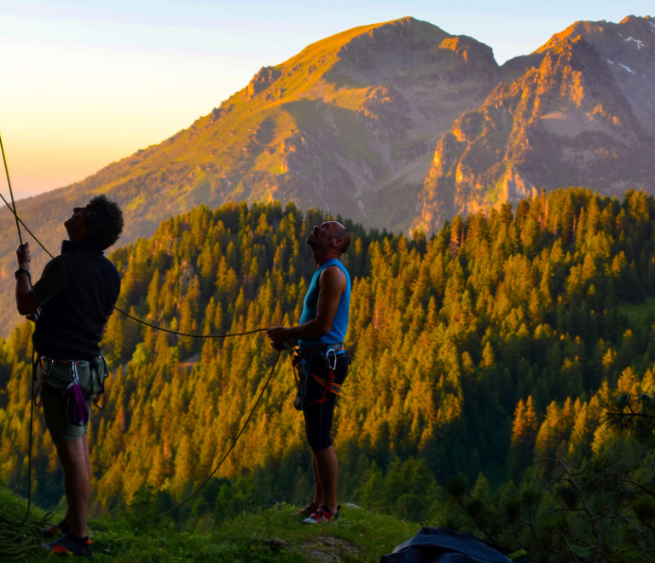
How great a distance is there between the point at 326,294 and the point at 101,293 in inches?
90.6

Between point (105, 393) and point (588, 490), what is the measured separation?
4.74 metres

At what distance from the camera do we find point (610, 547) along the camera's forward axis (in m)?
6.24

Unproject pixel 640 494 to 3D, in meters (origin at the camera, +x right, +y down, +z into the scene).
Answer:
(2.83, 1.93, 6.59)

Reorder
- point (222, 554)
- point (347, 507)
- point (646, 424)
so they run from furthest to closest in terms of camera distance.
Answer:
1. point (347, 507)
2. point (222, 554)
3. point (646, 424)

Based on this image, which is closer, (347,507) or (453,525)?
(453,525)

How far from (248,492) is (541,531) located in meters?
74.5

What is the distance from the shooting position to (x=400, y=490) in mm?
75000

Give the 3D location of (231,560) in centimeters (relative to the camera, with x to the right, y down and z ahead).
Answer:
(-94, 273, 711)

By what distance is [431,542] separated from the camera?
579 centimetres

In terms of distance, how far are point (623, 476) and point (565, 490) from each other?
0.55m

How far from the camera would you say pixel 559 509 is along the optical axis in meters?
6.48

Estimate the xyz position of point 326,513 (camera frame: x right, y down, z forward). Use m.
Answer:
(-0.01, 2.67, 8.38)

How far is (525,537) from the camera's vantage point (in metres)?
6.42

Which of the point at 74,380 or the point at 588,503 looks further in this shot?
the point at 588,503

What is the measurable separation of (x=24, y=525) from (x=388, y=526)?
427 centimetres

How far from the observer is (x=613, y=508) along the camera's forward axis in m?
6.73

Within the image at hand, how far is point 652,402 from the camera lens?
6.15 meters

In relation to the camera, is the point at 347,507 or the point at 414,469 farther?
the point at 414,469

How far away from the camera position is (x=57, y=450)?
688 cm

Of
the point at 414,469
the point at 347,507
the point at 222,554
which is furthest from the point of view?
the point at 414,469

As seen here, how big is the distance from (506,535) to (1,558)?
4483 millimetres

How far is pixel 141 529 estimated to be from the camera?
841 cm
